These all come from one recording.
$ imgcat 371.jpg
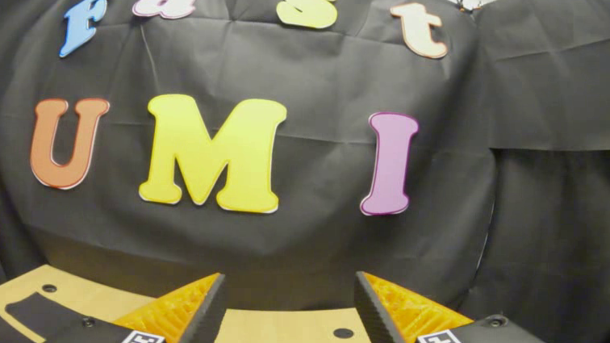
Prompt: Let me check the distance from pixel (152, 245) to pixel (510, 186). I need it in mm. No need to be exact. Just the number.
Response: 1067

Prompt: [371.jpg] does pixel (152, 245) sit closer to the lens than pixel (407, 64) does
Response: Yes.

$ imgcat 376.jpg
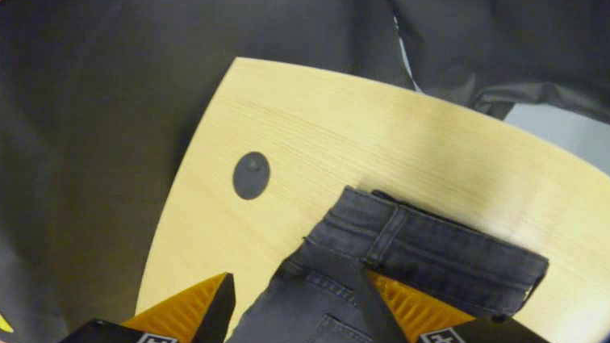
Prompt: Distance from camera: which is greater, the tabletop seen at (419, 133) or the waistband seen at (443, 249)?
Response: tabletop

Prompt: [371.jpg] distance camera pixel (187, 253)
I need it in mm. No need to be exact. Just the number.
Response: 545

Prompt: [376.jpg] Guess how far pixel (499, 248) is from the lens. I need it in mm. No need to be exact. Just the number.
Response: 126

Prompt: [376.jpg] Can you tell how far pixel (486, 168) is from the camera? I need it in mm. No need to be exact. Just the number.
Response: 152

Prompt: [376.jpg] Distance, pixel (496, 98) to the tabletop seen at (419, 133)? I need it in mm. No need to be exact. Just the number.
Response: 806

